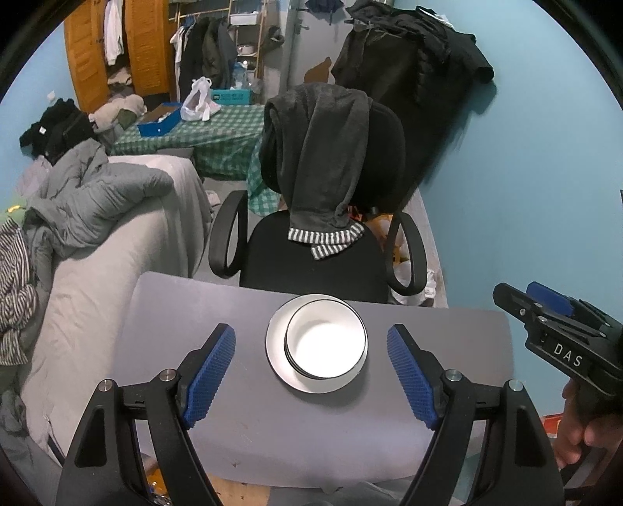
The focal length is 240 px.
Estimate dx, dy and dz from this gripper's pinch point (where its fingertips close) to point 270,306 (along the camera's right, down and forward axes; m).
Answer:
(-0.074, 0.047, 0.310)

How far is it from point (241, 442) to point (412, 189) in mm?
1248

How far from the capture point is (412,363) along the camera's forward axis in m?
0.089

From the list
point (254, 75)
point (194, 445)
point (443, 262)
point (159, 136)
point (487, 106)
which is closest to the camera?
point (194, 445)

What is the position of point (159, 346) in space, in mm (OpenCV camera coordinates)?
(-283, 157, 366)

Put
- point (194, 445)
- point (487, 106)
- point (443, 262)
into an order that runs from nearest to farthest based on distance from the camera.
1. point (194, 445)
2. point (487, 106)
3. point (443, 262)

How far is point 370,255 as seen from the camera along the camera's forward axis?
0.791 meters

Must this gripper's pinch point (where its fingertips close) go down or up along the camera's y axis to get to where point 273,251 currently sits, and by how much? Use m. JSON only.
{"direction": "up", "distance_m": 0.072}

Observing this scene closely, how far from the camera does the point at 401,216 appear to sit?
697 mm

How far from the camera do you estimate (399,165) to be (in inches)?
25.06

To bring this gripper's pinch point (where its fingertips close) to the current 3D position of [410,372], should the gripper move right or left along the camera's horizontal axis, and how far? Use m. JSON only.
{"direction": "right", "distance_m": 0.044}

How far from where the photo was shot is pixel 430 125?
0.771 metres

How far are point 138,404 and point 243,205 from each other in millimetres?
712

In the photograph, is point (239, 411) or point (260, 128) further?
point (260, 128)

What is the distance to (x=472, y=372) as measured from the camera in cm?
41.8

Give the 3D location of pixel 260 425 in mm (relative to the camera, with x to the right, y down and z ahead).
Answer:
(-84, 276, 333)

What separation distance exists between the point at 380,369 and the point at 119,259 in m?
0.881

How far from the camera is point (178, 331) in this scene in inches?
15.22

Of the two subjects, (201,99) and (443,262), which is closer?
(443,262)

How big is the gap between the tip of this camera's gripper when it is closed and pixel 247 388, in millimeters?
313

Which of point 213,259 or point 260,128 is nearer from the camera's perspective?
point 213,259

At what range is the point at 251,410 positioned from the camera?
1.131 feet

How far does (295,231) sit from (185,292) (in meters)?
0.440

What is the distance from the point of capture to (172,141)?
1137mm

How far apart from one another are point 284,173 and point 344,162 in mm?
184

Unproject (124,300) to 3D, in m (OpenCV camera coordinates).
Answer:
(-0.633, 0.128, 0.632)

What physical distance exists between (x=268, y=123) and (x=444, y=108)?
68.2 cm
